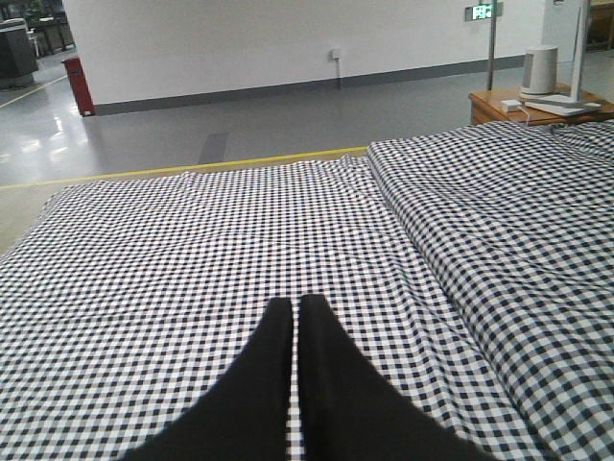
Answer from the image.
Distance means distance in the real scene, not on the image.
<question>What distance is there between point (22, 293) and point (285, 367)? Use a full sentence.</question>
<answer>The straight-line distance between point (22, 293) and point (285, 367) is 3.5 feet.</answer>
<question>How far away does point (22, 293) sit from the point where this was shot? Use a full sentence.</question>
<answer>Looking through the camera, point (22, 293) is about 3.3 feet away.</answer>
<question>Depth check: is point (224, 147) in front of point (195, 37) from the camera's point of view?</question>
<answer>yep</answer>
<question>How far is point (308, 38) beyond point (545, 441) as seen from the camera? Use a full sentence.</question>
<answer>The depth gap between point (545, 441) and the farther point (308, 38) is 13.2 feet.</answer>
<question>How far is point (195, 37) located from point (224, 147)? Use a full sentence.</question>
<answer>Point (195, 37) and point (224, 147) sit about 5.4 feet from each other.</answer>
